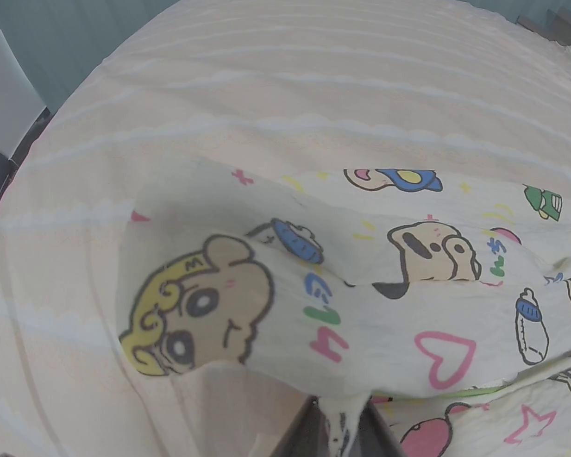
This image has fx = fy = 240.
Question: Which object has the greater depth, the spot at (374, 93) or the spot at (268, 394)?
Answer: The spot at (374, 93)

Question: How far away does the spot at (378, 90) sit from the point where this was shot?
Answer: Approx. 0.194 m

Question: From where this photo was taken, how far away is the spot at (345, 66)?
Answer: Approx. 0.220 m

